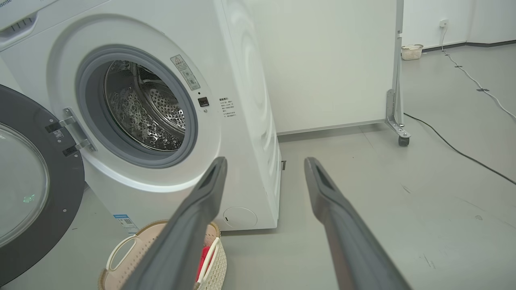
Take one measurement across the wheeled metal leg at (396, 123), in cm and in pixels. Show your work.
Physical span ~ 27.2 cm
Edge pixels: (386, 96), (404, 146)
Span in the image = sqrt((404 - 386)**2 + (146 - 96)**2) = 53 px
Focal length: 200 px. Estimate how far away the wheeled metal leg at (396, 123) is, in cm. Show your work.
Distance = focal length * physical span / span in the image = 200 * 27.2 / 53 = 102.6 cm
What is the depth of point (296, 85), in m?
1.038
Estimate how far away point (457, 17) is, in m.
2.442
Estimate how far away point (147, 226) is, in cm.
64.3
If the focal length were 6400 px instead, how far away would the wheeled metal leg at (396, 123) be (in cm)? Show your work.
Distance = focal length * physical span / span in the image = 6400 * 27.2 / 53 = 3284.5 cm
